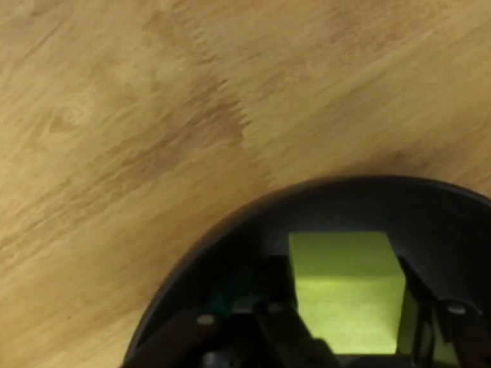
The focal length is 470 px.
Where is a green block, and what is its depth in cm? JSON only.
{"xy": [348, 275], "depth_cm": 13.6}
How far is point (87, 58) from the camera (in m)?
0.177
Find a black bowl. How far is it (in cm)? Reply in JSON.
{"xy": [481, 260], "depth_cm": 18.0}
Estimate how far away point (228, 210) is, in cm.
20.5
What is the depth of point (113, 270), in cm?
20.6
